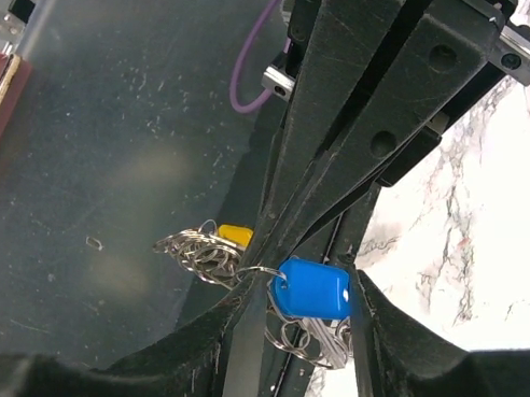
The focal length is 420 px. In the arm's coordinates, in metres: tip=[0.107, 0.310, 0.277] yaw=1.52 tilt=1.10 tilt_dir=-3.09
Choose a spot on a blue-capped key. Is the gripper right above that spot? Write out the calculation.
Blue-capped key: pixel (315, 291)
Spot straight below the gripper: (317, 282)
Error right in the image ≈ -0.002 m
Error up in the image ≈ -0.003 m
Image right, in the arm's axes = (cos(yaw), sin(yaw)) = (cos(1.52), sin(1.52)) = (0.051, 0.999)
Image up, in the arm's axes = (-sin(yaw), cos(yaw)) = (-0.999, 0.051)
Move = error right × image right + error up × image up = -0.002 × (0.051, 0.999) + (-0.003) × (-0.999, 0.051) = (0.003, -0.002) m
Target = tip + move = (0.107, 0.310) + (0.003, -0.002) = (0.110, 0.308) m
Distance to move = √(0.003² + (-0.002)²) = 0.004 m
Lined up (within 0.02 m)? 0.004 < 0.02, so yes
